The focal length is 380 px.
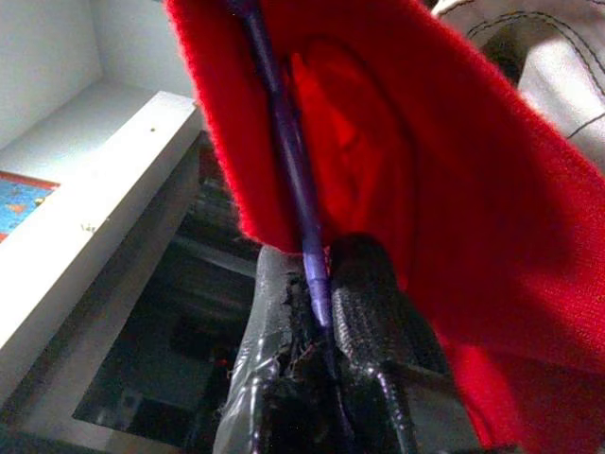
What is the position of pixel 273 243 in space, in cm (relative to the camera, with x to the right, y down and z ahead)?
(-0.6, 0.4, 7.4)

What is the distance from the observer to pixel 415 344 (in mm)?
61

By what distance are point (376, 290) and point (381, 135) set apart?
54mm

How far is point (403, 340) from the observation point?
0.199 ft

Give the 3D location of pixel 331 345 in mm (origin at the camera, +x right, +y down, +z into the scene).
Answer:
(5, 21, 64)

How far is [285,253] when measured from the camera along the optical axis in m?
0.075

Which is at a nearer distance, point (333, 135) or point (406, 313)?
point (406, 313)

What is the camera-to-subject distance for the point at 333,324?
66mm

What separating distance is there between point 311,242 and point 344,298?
13 millimetres

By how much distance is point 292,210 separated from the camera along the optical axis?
0.077 m

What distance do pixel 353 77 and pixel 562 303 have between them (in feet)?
0.239

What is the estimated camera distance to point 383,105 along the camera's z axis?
102 millimetres

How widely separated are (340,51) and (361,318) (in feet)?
0.219

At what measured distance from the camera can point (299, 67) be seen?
98 millimetres

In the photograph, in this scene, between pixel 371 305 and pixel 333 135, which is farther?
pixel 333 135

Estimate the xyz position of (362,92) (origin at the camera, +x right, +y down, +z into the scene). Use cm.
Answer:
(1.6, -3.5, 10.2)

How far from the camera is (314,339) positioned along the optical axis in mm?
65

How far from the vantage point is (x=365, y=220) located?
0.370 feet

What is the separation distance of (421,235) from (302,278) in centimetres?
5.7

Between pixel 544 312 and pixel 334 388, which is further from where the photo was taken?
pixel 544 312

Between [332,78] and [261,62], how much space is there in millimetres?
33
